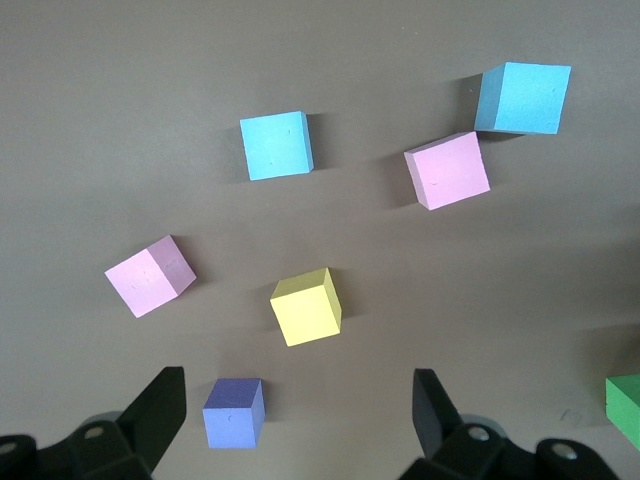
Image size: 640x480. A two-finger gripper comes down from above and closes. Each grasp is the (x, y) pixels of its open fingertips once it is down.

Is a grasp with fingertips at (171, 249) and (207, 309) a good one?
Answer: No

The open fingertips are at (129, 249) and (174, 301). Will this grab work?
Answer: Yes

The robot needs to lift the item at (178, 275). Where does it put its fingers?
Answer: [[136, 243], [174, 303]]

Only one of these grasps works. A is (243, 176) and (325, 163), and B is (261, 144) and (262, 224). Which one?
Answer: A

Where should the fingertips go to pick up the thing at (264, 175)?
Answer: [[242, 151], [318, 140]]

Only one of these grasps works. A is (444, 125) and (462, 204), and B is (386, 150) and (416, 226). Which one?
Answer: A

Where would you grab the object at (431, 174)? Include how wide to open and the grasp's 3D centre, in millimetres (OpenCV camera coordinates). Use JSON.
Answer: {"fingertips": [[430, 132], [457, 204]], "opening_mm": 81, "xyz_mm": [127, -79, 406]}

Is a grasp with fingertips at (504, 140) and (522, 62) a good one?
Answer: Yes

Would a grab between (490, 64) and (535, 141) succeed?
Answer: Yes

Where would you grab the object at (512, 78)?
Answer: [[504, 141], [524, 61]]

